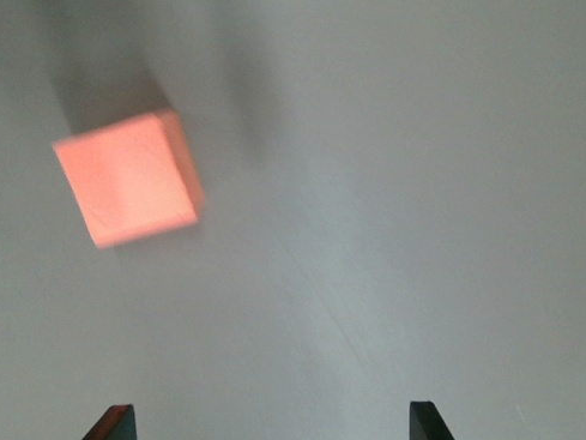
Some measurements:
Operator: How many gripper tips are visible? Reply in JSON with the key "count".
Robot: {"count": 2}
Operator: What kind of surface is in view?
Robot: It is a plain, smooth grey surface.
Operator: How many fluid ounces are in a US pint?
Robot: 16 fluid ounces
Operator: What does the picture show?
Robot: A slightly blurry view from above of a bright coral-orange block on a plain grey surface, with two dark gripper tips at the bottom edge.
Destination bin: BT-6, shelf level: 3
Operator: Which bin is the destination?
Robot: The destination bin is BT-6.
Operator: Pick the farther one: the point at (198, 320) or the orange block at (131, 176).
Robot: the point at (198, 320)
